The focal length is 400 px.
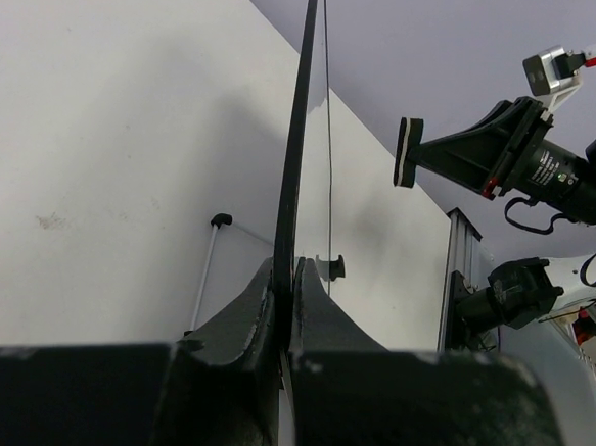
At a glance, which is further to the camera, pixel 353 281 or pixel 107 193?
pixel 353 281

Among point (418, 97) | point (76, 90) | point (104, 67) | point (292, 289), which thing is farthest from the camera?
point (418, 97)

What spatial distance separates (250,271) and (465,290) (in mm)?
461

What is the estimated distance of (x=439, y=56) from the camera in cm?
75.4

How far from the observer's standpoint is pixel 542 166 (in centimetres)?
38.0

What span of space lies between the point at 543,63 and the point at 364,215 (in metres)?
0.321

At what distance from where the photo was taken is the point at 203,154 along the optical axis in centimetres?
46.4

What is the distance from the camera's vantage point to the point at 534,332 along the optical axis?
0.856m

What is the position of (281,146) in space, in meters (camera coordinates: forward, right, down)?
(0.578, -0.023, -0.110)

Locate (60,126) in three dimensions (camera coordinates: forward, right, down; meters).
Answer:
(0.361, -0.213, -0.087)

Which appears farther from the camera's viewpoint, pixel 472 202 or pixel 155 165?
pixel 472 202

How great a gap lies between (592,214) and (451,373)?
45.4cm

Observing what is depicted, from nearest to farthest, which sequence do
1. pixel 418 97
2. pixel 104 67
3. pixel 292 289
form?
1. pixel 292 289
2. pixel 104 67
3. pixel 418 97

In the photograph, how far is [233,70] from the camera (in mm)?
601

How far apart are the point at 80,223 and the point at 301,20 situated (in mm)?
661

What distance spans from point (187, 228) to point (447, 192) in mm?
662

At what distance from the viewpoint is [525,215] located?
33.45 inches

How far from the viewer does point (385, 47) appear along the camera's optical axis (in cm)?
78.1

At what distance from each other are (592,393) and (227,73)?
1.038 meters

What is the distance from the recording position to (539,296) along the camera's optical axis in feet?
1.791

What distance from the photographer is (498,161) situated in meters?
0.379

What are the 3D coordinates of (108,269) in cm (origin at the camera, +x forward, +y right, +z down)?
(32.3, -15.1, 3.8)

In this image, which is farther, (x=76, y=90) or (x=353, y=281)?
(x=353, y=281)
